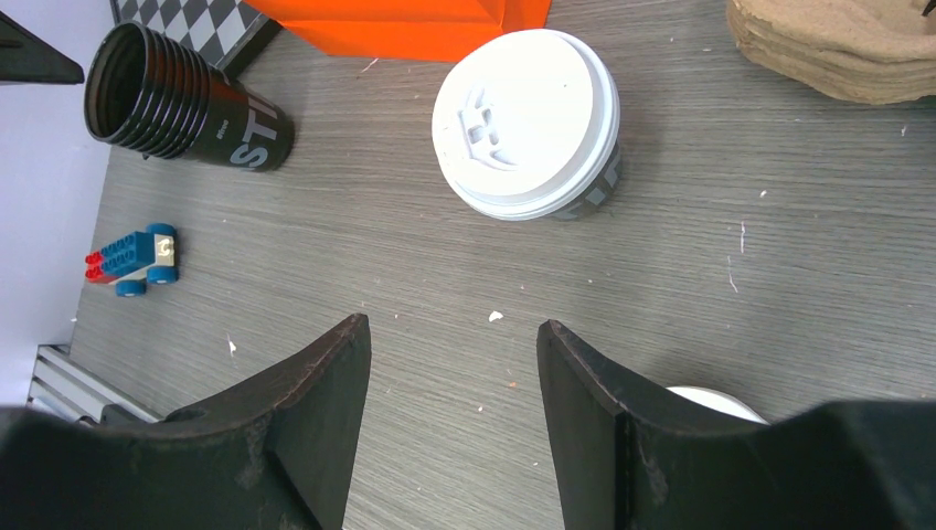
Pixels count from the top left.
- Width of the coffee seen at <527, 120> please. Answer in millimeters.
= 87
